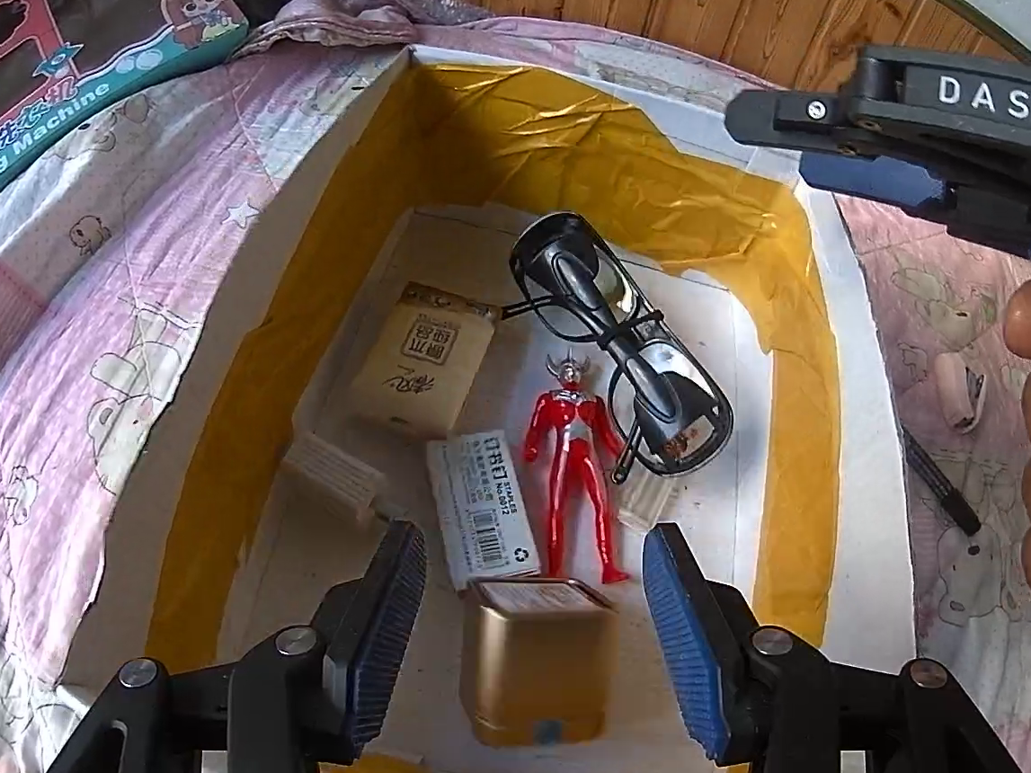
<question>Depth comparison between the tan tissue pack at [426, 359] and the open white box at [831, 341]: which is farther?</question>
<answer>the tan tissue pack</answer>
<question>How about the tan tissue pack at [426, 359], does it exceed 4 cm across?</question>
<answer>yes</answer>
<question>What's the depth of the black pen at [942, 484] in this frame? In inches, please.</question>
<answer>11.2 in</answer>
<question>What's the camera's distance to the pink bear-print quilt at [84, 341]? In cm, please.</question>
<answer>26.0 cm</answer>
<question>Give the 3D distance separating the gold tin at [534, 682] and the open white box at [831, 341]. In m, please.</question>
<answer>0.177 m</answer>
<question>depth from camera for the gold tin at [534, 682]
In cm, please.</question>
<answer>14.9 cm</answer>
